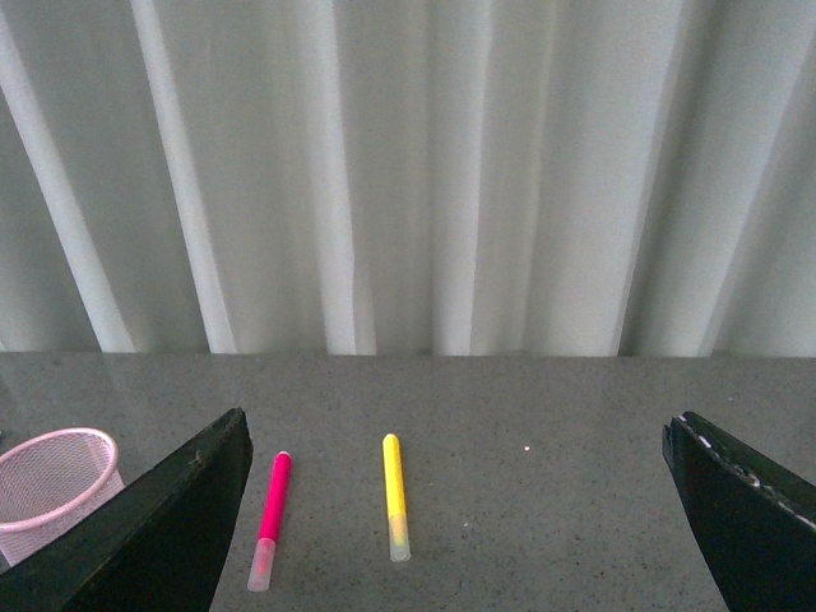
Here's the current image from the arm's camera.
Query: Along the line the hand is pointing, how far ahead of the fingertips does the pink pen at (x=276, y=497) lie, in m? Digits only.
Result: 0.220
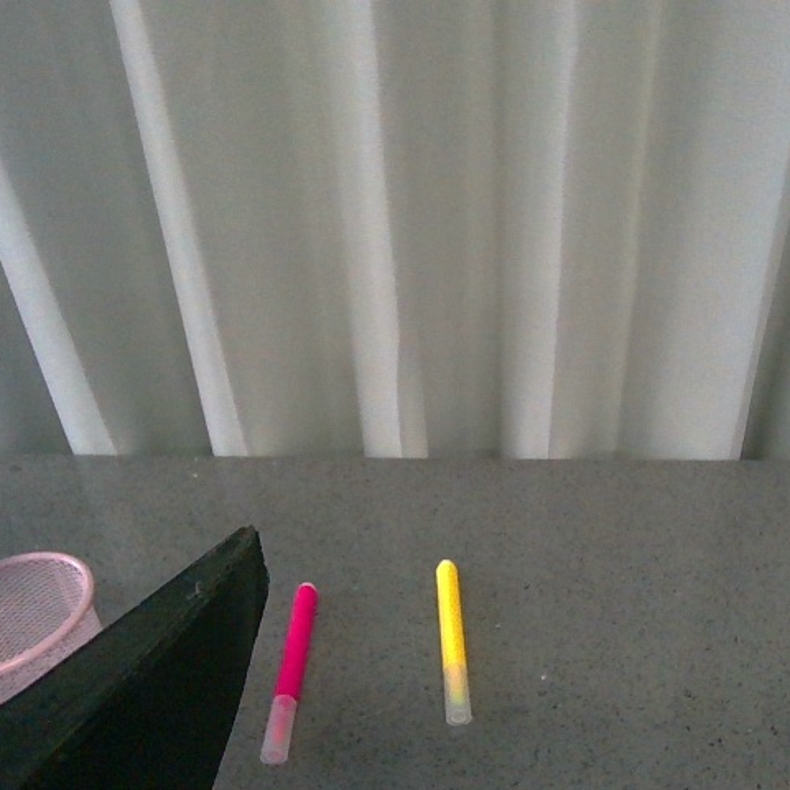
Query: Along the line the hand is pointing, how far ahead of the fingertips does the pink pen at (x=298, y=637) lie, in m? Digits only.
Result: 0.223
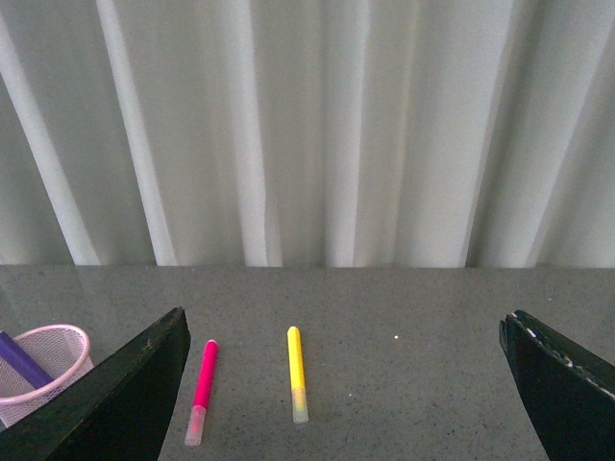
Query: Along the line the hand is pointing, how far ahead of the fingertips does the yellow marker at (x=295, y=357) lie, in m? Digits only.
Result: 0.244
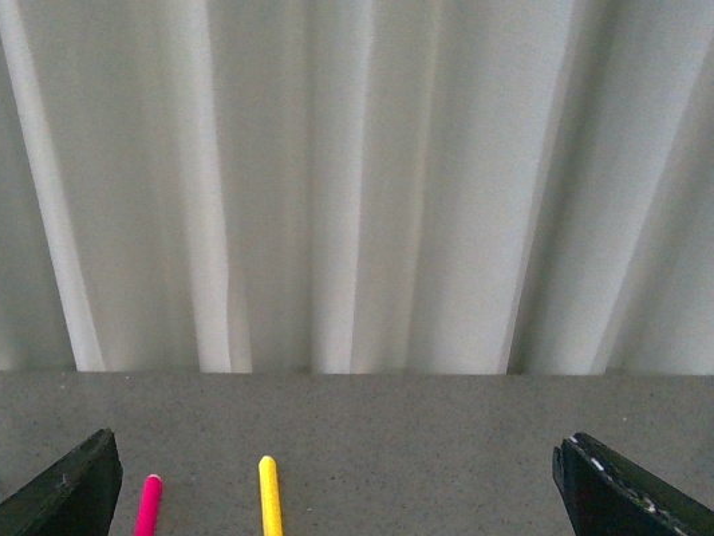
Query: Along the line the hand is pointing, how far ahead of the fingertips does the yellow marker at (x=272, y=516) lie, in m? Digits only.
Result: 0.225
